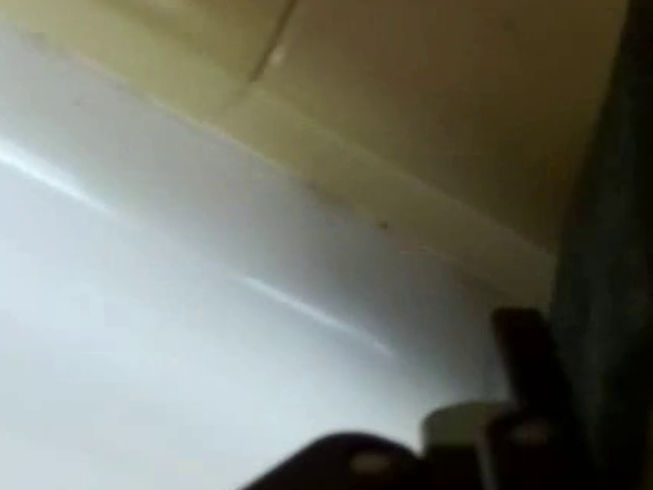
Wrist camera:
**Question:** camera-to-point at (111, 444) minus camera-to-point at (97, 86), in mm?
**Answer:** Approximately 138 millimeters

**Question:** Measure the point at (241, 86) to the point at (344, 77), straight line. In mm, please.
**Answer:** Approximately 15 millimeters

**Question:** Checking: how far is the point at (241, 33) from the point at (186, 123), in mm?
**Answer:** Approximately 22 millimeters

**Question:** What distance separates the point at (186, 123) from the camera, in mm?
**Answer:** Approximately 174 millimeters

**Question:** I need the actual distance from the point at (111, 444) to the point at (581, 48), not the on-screen one. In mm, please.
**Answer:** Approximately 188 millimeters

**Question:** At what distance from the camera does the point at (241, 33) appear, in mm?
**Answer:** Approximately 157 millimeters

**Question:** How much distance separates the camera from the point at (581, 48), in mm?
**Answer:** Approximately 173 millimeters

